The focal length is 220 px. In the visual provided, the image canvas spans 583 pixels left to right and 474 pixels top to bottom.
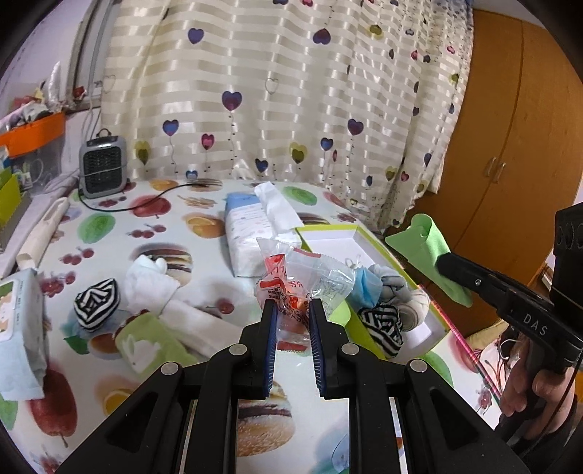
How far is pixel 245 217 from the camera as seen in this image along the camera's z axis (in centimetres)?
31.2

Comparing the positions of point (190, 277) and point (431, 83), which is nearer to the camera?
point (190, 277)

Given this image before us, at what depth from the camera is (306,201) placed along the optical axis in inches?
22.02

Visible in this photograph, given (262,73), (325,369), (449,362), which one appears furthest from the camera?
(262,73)

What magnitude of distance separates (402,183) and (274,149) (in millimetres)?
630

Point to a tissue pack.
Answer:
[251, 233]

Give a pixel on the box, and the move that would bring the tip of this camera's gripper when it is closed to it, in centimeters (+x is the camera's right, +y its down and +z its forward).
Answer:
(339,237), offset (9.8, -5.6, 31.8)

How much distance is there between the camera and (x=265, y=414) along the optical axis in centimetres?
17.0

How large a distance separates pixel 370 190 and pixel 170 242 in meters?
0.858

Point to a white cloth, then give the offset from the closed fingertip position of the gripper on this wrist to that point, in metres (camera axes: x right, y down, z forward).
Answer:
(149, 281), offset (-0.156, 0.002, 0.081)

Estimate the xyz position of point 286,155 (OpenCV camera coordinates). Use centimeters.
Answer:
(-1.5, -31.5, 72.5)

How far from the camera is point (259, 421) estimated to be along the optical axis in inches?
6.40

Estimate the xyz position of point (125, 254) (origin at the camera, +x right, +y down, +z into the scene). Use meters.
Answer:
(-0.251, 0.010, 0.273)

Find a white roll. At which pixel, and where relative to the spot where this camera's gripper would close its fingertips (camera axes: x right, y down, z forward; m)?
(200, 325), offset (-0.092, 0.044, 0.078)

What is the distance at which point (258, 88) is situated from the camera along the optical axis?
0.524 metres

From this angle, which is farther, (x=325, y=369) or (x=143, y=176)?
(x=143, y=176)

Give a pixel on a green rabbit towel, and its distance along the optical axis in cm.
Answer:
(146, 346), 16.0 cm

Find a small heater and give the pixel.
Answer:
(102, 171)

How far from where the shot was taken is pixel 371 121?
730mm

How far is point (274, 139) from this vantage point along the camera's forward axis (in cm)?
66.1

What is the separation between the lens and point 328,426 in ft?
0.557

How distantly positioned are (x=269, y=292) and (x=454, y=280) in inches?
5.36

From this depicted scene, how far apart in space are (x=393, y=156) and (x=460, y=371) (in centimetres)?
89.4
